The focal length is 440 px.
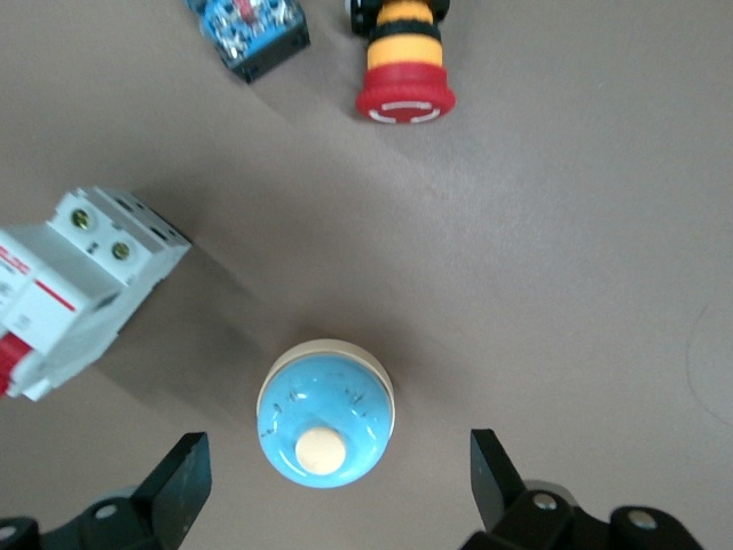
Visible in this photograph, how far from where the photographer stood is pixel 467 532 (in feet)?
0.750

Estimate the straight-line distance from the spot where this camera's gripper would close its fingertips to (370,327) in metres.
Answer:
0.058

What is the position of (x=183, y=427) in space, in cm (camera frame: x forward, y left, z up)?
(21.6, 9.1, -7.4)

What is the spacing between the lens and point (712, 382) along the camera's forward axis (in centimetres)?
21.5

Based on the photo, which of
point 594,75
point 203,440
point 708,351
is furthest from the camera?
point 708,351

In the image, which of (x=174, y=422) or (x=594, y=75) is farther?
(x=174, y=422)

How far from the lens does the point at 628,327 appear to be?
20.9 cm

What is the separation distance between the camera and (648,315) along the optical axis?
208 mm

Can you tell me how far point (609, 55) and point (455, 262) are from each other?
10.9 centimetres

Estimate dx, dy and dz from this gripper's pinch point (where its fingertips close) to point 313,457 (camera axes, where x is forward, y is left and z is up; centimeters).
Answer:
(1.2, 1.1, -1.2)

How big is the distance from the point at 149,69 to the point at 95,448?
18.1cm

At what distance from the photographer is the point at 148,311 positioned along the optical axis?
0.205m

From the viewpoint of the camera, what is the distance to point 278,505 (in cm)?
22.5

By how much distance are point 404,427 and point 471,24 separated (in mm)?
184

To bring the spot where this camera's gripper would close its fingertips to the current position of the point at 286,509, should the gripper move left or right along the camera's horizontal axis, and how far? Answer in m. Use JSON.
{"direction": "left", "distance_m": 0.031}

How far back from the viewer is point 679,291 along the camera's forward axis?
206 mm

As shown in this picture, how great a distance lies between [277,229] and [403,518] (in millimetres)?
159

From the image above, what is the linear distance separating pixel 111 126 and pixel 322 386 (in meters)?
0.143

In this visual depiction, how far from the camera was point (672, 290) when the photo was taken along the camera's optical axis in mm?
206

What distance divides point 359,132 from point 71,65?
0.404 feet

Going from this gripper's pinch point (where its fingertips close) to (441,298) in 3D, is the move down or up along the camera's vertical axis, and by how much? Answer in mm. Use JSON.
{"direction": "up", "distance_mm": 50}

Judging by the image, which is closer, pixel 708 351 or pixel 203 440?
pixel 203 440

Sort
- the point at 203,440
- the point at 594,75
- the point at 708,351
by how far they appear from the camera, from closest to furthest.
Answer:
the point at 203,440
the point at 594,75
the point at 708,351

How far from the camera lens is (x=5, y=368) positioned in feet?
0.456

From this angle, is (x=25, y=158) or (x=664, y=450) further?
(x=664, y=450)

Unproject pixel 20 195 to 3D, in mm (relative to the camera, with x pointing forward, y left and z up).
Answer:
(193, 154, 36)

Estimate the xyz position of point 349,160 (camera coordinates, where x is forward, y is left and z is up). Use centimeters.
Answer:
(19.3, 0.8, 5.0)
